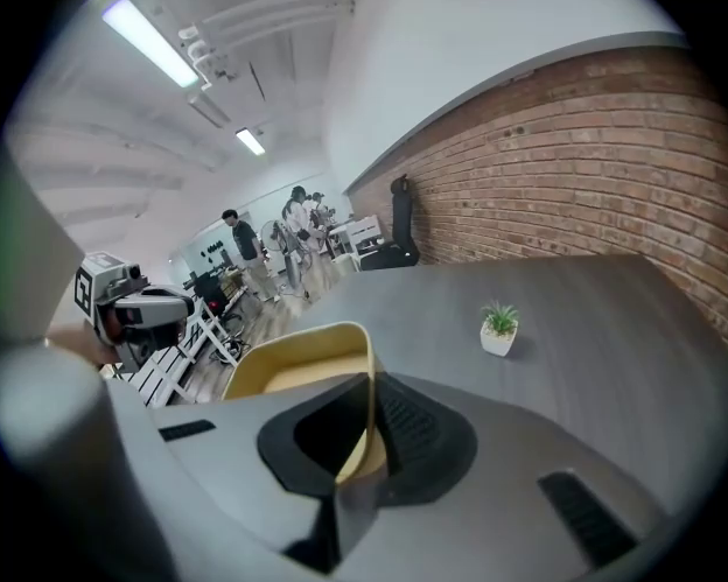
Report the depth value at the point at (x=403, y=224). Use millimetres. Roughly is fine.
1537 mm

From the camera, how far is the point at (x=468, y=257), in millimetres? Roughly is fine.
1178 mm

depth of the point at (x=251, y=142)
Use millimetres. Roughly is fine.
2345 mm

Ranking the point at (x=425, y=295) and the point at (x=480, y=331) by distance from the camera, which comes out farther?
the point at (x=425, y=295)

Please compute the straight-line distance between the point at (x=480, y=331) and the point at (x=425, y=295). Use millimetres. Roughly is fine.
187 mm

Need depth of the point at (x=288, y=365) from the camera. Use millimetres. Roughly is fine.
178 mm

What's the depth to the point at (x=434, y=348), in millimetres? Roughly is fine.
308 mm

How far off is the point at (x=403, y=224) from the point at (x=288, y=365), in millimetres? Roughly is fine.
1592 mm

